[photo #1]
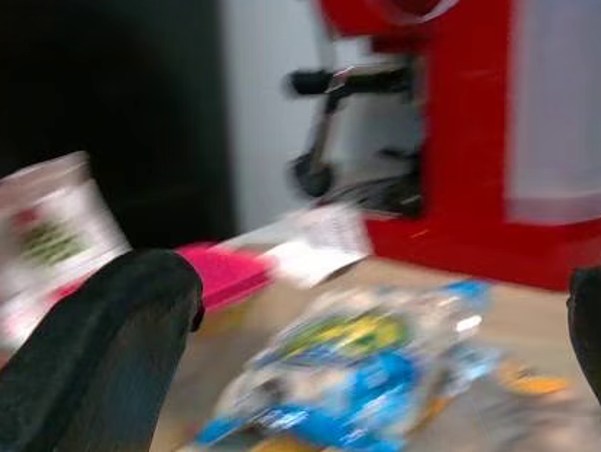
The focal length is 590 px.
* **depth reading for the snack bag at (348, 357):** 0.235 metres.
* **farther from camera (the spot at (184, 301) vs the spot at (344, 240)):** The spot at (344, 240).
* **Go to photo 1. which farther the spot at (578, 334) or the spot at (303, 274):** The spot at (303, 274).
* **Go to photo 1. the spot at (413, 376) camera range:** 0.218 metres.
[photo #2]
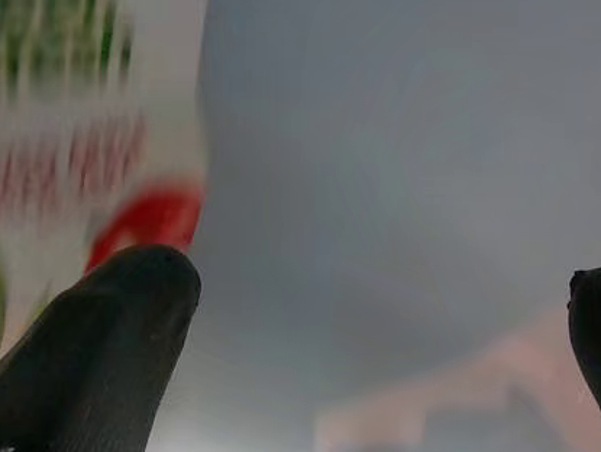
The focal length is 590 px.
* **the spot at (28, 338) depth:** 0.069 metres.
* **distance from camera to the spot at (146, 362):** 0.081 metres.
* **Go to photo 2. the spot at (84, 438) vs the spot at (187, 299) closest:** The spot at (84, 438).
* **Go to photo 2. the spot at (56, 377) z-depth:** 0.064 metres.
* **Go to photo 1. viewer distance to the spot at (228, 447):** 0.238 metres.
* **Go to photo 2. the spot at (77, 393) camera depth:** 0.063 metres.
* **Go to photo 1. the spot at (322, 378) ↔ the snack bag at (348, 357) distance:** 0.014 metres.
